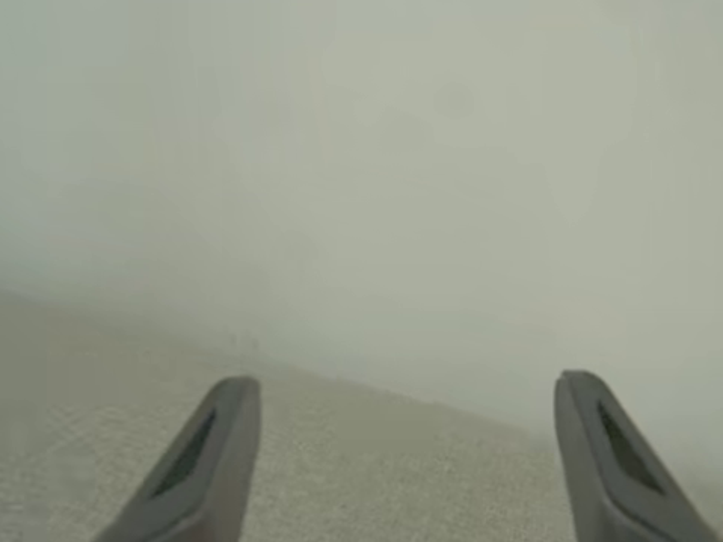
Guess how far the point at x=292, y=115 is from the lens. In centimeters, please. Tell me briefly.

The distance from the camera to the point at x=292, y=115 is 51.6 centimeters.

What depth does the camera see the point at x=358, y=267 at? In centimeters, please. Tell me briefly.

From the viewpoint of this photo, the point at x=358, y=267 is 53.7 centimeters away.

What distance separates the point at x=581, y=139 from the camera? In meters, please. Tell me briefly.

Seen from the camera, the point at x=581, y=139 lies at a depth of 0.466 meters.

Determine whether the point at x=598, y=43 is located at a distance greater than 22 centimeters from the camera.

Yes.

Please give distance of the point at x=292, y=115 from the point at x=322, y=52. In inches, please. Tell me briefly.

The Euclidean distance from the point at x=292, y=115 to the point at x=322, y=52 measures 1.8 inches.

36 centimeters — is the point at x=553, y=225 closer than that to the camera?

No.

